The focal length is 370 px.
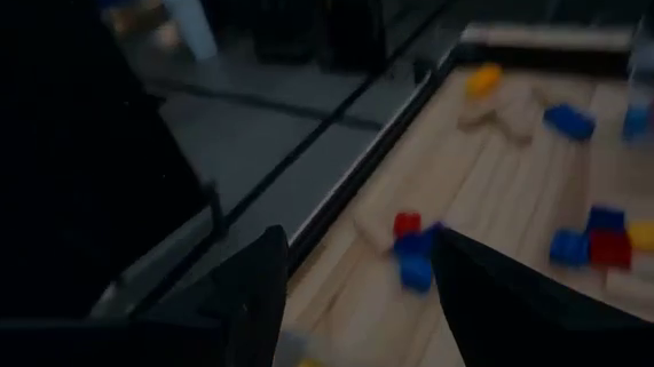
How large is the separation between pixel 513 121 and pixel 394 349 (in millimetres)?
394

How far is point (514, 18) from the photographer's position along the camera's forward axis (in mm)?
2571

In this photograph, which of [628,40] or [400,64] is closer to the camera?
[628,40]

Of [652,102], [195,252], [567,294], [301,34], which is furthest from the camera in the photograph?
[301,34]

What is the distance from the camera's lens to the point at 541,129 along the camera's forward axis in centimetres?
55.9

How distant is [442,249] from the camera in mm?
100

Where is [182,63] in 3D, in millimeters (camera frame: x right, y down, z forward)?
(-1374, -1146, 3534)

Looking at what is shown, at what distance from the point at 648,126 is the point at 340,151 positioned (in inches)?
61.43

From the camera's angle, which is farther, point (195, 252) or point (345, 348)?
point (195, 252)

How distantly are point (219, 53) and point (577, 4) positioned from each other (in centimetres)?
289.5

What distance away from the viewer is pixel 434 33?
270.4 cm

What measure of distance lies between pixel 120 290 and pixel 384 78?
1947 millimetres

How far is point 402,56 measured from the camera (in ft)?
8.64

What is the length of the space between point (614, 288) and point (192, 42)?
3625mm

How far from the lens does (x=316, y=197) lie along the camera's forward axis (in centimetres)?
180.2

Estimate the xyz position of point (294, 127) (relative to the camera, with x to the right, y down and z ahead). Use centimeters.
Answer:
(-19.8, -34.7, 229.7)

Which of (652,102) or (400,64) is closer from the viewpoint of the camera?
(652,102)

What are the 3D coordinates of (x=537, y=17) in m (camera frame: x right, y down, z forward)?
(1.448, -1.142, 2.501)

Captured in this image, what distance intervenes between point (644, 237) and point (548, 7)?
273.0 centimetres

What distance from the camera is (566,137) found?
534 millimetres

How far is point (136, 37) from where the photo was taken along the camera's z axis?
3708mm

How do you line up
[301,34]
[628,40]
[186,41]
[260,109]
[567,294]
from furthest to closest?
1. [186,41]
2. [301,34]
3. [260,109]
4. [628,40]
5. [567,294]

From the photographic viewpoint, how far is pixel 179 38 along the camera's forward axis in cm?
366.6
